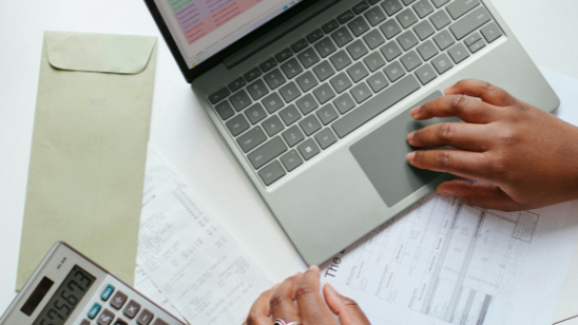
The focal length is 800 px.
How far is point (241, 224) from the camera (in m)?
0.740
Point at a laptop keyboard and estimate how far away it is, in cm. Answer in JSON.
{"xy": [354, 67], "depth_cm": 76.3}
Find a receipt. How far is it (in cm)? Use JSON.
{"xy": [196, 262], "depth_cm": 73.2}
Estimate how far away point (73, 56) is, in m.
0.763
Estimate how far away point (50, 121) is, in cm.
74.7
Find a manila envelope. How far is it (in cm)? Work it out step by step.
Location: (90, 150)
Endpoints: (79, 249), (102, 36)
Apparent size = √((102 - 79)² + (249 - 36)²) = 214 px
Actual size ≈ 19.8 cm
Distance = focal length × actual size / apparent size = 800 × 19.8 / 214 = 74.0 cm
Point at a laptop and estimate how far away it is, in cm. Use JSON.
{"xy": [331, 24], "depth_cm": 76.7}
